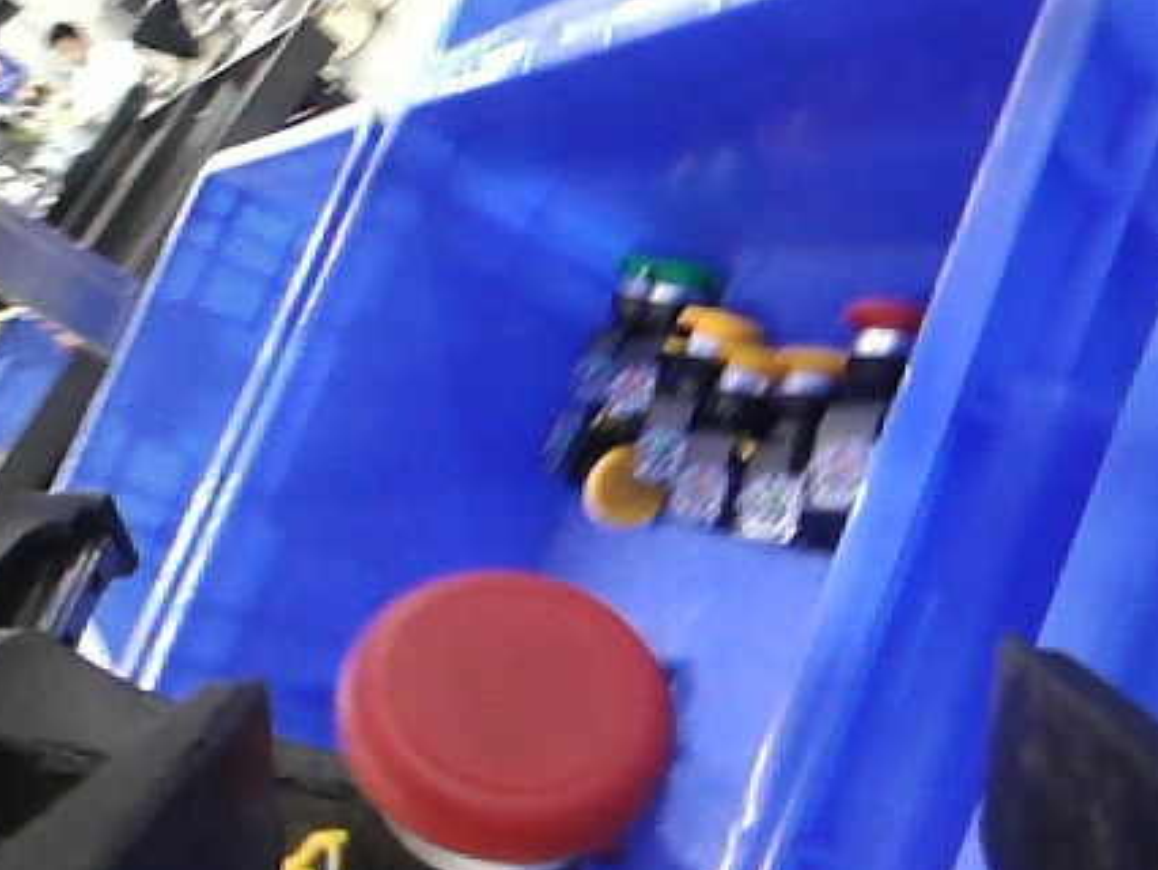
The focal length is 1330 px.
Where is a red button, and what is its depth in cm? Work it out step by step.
Pixel: (506, 708)
Endpoints: (341, 717), (672, 717)
Size in the image = 672 − 341 = 331 px
Physical size ≈ 3.5 cm
Depth = focal length × physical size / size in the image = 1330 × 3.5 / 331 = 14.1 cm
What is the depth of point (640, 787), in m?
0.139
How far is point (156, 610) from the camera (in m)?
0.572
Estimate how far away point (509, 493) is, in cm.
61.0
